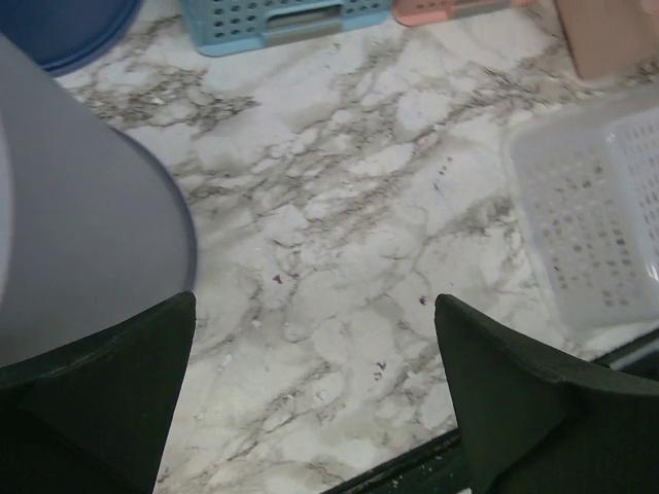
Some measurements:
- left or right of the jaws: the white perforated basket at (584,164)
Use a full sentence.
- Relative to the gripper, the white perforated basket at (584,164) is on the right.
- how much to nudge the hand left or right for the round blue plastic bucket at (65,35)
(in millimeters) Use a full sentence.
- The sideways correction needed to align the end effector with the round blue plastic bucket at (65,35) is 216 millimeters left.
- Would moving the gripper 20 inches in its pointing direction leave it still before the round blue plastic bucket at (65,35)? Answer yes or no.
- no
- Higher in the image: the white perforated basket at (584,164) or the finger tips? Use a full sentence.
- The white perforated basket at (584,164) is higher in the image.
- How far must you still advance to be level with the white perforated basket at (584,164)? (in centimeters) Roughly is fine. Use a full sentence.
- The approach depth from the fingertips to the white perforated basket at (584,164) is about 24 centimeters.
